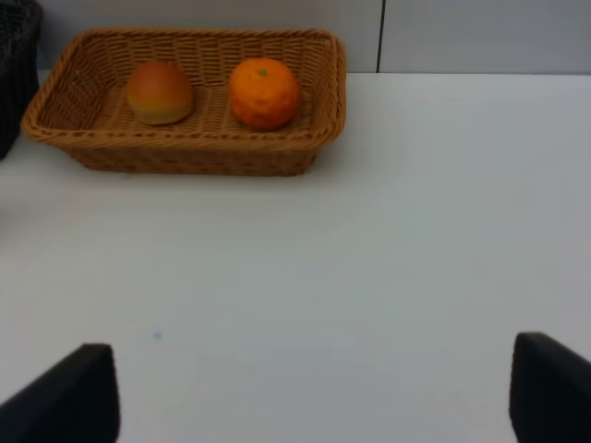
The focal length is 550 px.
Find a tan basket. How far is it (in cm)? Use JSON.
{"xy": [80, 114], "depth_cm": 58.0}
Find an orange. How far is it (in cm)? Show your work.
Position in the image: (265, 99)
Opposite edges: (230, 94), (299, 94)
Span in the image = 299 - 230 = 69 px
True span ≈ 6.9 cm
Distance from the camera = focal length × true span / span in the image = 550 × 6.9 / 69 = 55.0 cm
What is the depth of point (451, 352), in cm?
41.0
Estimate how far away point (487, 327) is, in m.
0.422
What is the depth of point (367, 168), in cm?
55.1
